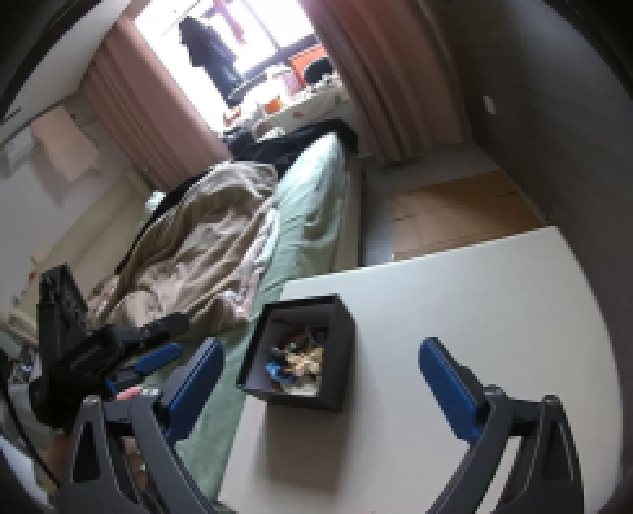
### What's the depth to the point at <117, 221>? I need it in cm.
160.1 centimetres

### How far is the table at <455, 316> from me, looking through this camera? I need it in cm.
23.1 centimetres

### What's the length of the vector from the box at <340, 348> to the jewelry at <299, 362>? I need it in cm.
4.7 centimetres

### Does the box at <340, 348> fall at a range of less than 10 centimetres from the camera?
no

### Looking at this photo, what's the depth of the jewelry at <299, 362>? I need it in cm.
24.7 centimetres

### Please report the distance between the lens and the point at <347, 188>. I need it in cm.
96.8 centimetres

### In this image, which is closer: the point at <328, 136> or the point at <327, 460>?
the point at <327, 460>

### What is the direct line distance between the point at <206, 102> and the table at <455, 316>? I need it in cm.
239.0 centimetres

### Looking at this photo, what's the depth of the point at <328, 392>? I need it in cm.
20.6 centimetres

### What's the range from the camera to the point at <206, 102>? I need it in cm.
161.5 centimetres

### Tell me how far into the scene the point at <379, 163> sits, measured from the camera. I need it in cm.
143.2 centimetres

